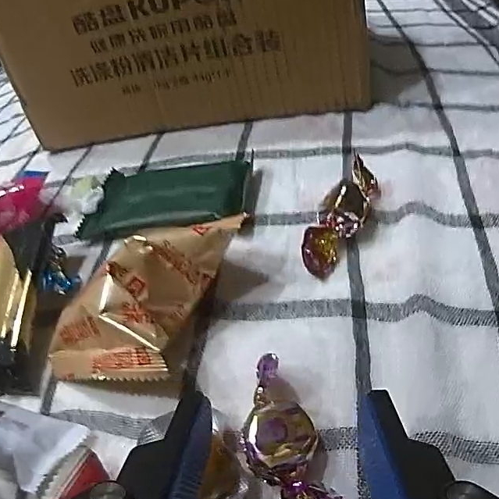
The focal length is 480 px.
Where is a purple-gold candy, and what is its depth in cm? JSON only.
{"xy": [279, 432], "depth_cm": 13.6}
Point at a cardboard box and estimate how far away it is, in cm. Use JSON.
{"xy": [214, 1], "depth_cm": 22.7}
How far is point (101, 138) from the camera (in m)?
0.304
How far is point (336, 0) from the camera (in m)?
0.222
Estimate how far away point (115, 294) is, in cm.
15.3
